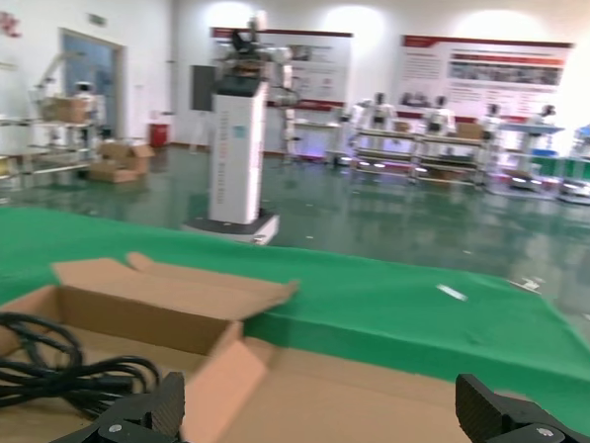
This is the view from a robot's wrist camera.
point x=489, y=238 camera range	361 cm
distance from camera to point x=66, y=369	34 cm
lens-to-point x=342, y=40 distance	601 cm
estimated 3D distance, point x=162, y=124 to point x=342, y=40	333 cm
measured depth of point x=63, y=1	495 cm
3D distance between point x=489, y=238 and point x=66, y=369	385 cm
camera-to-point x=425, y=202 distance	477 cm
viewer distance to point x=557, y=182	537 cm
